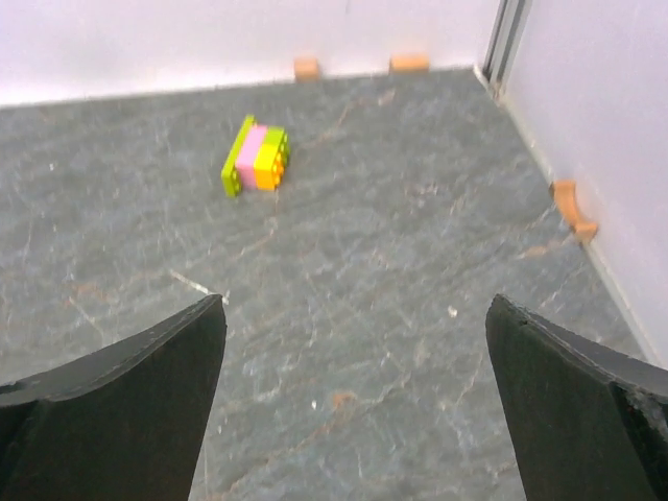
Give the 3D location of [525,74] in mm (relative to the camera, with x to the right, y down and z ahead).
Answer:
(252, -231, 576)

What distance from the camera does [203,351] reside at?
0.419 ft

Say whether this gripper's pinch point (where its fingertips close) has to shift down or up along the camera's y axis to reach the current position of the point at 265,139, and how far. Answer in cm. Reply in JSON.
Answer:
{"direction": "up", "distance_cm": 13.7}

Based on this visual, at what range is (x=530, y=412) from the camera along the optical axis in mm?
107

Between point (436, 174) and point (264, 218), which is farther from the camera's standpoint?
point (436, 174)

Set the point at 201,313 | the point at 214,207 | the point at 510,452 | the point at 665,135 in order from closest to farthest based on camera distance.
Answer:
1. the point at 201,313
2. the point at 510,452
3. the point at 665,135
4. the point at 214,207

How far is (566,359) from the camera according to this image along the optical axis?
3.51 inches

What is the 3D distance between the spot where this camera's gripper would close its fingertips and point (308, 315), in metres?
0.255

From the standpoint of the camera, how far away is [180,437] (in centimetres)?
11.2

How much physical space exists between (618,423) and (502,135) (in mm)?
521

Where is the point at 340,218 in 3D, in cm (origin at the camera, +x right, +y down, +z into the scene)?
(0.8, -3.3, 46.4)

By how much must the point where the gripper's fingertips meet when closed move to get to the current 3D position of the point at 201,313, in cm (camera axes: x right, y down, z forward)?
(-4.4, 0.0, -2.2)

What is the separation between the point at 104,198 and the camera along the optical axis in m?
0.490

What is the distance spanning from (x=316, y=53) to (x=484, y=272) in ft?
1.262

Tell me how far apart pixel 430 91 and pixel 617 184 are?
26.6 centimetres

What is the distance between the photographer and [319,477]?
0.322 m

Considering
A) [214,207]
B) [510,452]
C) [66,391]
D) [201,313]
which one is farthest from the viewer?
[214,207]

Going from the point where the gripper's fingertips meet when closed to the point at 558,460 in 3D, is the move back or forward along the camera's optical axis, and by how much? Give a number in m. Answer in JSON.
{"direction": "back", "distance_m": 0.057}

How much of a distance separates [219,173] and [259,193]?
5.7 centimetres

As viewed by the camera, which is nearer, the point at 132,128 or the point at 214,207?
the point at 214,207

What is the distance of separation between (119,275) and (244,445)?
0.668 ft

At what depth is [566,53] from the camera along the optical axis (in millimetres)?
485

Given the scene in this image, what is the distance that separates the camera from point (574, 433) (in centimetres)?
8.5

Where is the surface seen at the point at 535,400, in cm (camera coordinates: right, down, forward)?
(4.8, 3.6, 10.4)

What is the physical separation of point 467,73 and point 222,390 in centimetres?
51.6

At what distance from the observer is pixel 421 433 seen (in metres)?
0.337

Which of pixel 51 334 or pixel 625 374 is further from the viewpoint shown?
pixel 51 334
